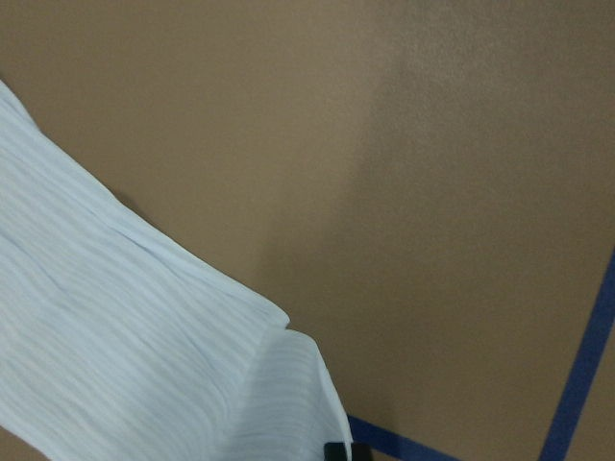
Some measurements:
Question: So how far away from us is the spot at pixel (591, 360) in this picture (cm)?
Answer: Approx. 18.5 cm.

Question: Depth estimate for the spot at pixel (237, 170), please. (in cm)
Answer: Approx. 20.2 cm.

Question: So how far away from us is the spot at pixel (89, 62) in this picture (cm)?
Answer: Approx. 21.1 cm.

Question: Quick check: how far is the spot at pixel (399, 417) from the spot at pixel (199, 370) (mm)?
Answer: Approx. 89 mm.

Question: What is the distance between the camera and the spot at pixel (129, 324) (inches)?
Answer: Approx. 7.9 in.

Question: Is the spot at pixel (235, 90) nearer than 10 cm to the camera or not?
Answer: No.

